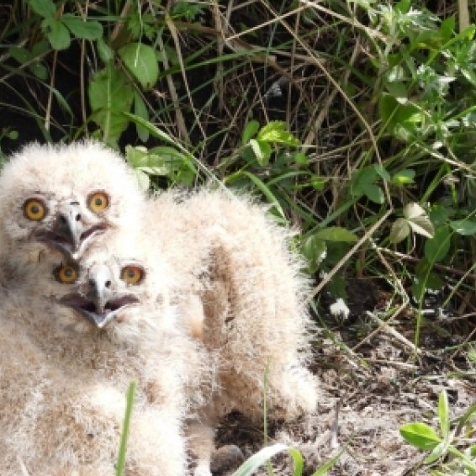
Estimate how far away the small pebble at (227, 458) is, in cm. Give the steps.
Endpoints: (211, 460), (244, 459)
True size ≈ 12.4 cm
Size in the image = √((244 - 211)² + (460 - 459)²) = 33 px
Focal length ≈ 1330 px
Distance = focal length × true size / size in the image = 1330 × 12.4 / 33 = 499.8 cm
